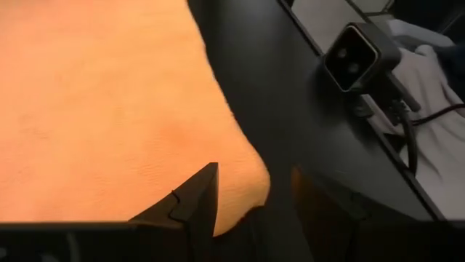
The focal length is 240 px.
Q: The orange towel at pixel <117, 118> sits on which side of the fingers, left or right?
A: left
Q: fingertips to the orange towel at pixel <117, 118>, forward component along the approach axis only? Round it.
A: That'd be 5 cm.
